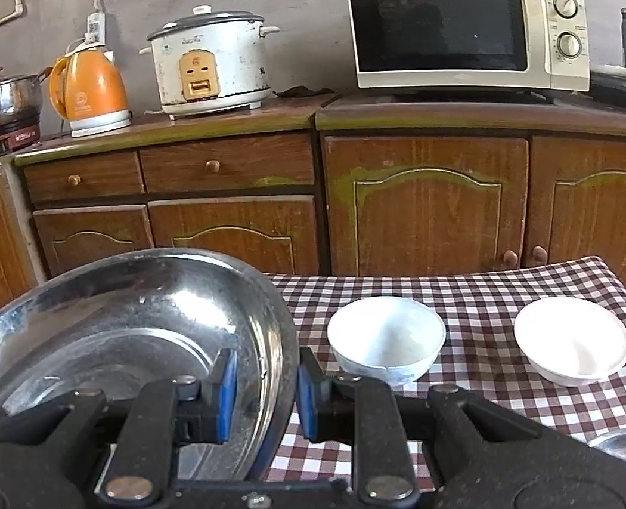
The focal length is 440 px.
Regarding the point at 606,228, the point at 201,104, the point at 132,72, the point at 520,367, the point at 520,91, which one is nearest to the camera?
the point at 520,367

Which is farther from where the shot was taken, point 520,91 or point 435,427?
point 520,91

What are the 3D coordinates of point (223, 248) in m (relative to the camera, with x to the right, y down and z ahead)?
(-0.184, -0.012, 0.905)

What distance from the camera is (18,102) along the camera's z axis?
1017 mm

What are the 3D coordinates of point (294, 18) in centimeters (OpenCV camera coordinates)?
(-3.7, -65.6, 111.6)

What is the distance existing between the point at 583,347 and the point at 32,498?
1.883ft

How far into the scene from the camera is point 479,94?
77.5 centimetres

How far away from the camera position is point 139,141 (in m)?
0.842

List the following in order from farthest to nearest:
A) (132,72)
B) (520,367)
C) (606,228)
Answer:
1. (132,72)
2. (606,228)
3. (520,367)

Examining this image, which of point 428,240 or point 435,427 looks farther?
point 428,240

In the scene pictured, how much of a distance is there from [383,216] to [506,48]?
1.292 ft

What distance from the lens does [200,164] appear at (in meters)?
0.840

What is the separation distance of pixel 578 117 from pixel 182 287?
73.2 cm

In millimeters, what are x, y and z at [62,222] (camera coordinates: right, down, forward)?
(-610, -78, 964)

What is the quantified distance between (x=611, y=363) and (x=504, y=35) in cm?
57.8

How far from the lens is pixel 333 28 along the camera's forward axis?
1.107 meters

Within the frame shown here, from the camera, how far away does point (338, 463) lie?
0.384 meters

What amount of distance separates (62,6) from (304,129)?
1147 mm

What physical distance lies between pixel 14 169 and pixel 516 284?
1.148 meters

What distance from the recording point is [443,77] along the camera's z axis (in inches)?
29.18

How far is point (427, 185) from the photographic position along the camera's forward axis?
2.479ft

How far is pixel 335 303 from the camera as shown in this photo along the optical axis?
0.644 m

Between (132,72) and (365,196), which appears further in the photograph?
(132,72)
